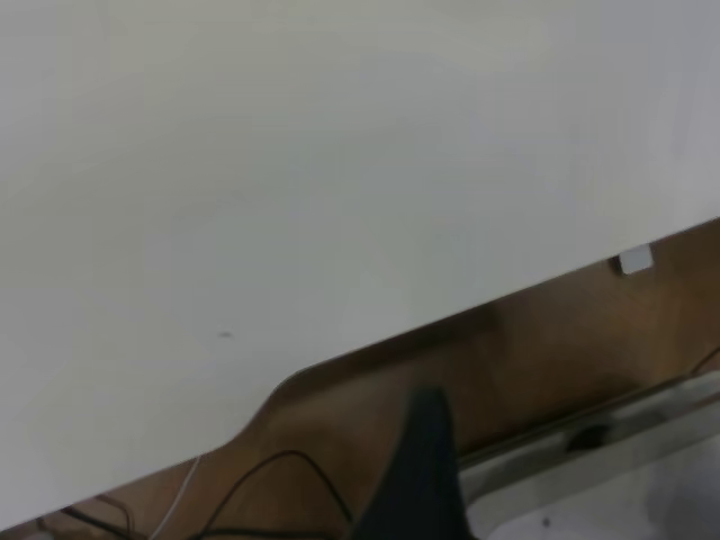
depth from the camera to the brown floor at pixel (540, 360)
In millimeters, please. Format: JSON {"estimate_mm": 1439}
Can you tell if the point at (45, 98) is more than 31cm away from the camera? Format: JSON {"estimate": true}
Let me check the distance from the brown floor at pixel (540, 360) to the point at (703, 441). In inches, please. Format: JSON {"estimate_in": 21.4}
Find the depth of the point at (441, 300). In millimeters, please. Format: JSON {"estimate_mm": 409}
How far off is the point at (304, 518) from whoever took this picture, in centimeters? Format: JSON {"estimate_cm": 130.2}
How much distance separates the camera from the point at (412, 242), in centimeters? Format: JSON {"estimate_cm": 41.7}
